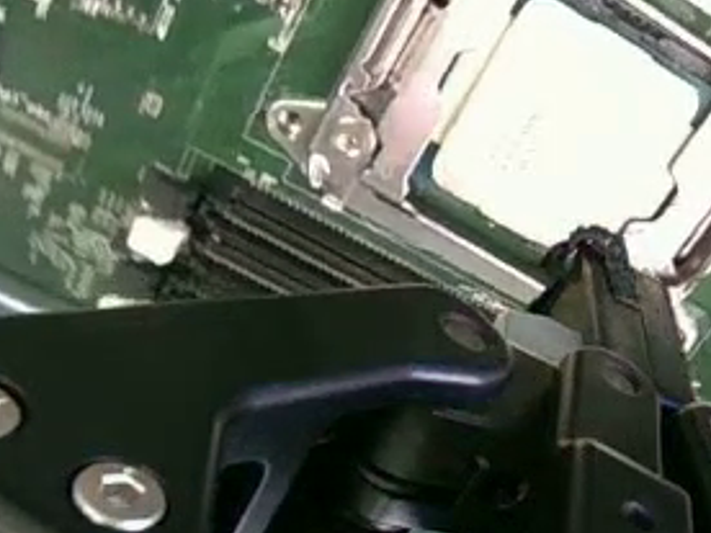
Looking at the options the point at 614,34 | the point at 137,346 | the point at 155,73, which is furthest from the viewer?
the point at 155,73

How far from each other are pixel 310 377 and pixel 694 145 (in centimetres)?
12.6

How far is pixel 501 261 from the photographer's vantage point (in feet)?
0.707

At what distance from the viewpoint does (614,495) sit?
0.300 feet

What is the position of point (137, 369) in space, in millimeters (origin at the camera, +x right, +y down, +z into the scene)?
(-18, 9, 90)

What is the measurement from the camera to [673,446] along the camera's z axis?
118 millimetres

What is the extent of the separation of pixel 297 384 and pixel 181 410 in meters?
0.013

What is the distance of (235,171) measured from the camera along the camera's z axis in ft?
0.733

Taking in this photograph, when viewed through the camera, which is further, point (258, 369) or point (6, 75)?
point (6, 75)

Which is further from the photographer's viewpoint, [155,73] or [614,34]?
[155,73]

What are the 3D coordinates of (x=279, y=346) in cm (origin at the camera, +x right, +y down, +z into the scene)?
(-0.7, 0.8, 10.0)

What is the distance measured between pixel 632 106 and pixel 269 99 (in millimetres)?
73

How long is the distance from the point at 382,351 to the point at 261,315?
0.013 meters

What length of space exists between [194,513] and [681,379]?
7.8cm

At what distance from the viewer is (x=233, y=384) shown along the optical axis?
0.303ft

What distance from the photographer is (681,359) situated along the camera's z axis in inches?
5.44

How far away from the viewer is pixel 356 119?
0.209m

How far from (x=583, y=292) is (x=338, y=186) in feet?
0.256

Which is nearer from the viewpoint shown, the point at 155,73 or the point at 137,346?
the point at 137,346

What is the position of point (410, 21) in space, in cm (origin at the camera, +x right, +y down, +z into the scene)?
(1.1, -4.5, 19.8)

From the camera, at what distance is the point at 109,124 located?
0.224 m

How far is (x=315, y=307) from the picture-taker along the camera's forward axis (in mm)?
108

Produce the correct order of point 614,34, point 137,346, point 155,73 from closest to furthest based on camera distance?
point 137,346
point 614,34
point 155,73
